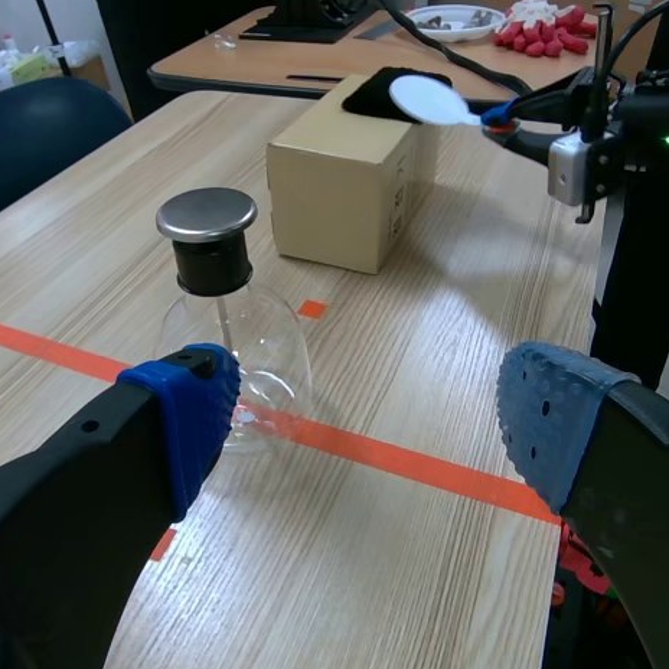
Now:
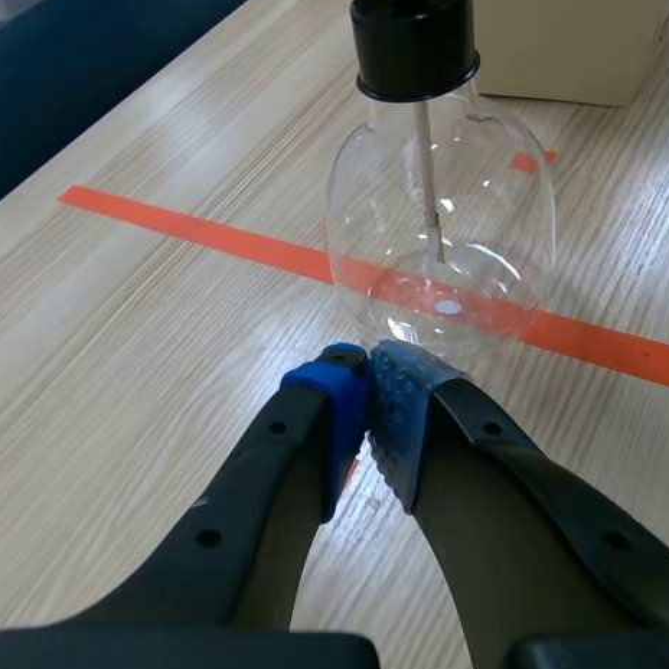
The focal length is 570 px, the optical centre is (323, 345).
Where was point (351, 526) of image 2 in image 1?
[168, 580]
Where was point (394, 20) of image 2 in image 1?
[197, 255]
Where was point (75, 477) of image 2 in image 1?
out of view
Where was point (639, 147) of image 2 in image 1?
[380, 305]
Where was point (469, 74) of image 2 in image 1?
[246, 279]
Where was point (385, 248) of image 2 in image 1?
hidden
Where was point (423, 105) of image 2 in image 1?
[220, 297]
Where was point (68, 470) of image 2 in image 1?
out of view
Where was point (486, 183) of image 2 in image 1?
[262, 341]
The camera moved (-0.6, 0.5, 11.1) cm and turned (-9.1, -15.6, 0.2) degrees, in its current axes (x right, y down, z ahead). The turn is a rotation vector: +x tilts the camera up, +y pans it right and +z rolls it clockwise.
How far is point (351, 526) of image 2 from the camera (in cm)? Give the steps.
Same point in image 1: (168, 580)
Lens distortion: small
Corrected for the turn = (168, 580) rotated by (9.1, 15.6, -0.2) degrees = (331, 474)
Parallax in y = 474 - 526 = -52 px
Pixels from centre = 474 - 345 = 129 px
Depth = (focal length * move down - pixels from centre * move ahead) / parallax = (570 * 0.5 - 129 * 11.1) / (-52) = (285 - 1431.9) / (-52) = -1146.9 / (-52) = 22.1 cm
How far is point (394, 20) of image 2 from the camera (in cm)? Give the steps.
Same point in image 1: (197, 255)
Lens distortion: small
Corrected for the turn = (197, 255) rotated by (9.1, 15.6, -0.2) degrees = (352, 162)
Parallax in y = 162 - 20 = 142 px
Pixels from centre = 162 - 345 = -183 px
Depth = (focal length * move down - pixels from centre * move ahead) / parallax = (570 * 0.5 - (-183) * 11.1) / 142 = (285 - (-2031.3)) / 142 = 2316.3 / 142 = 16.3 cm
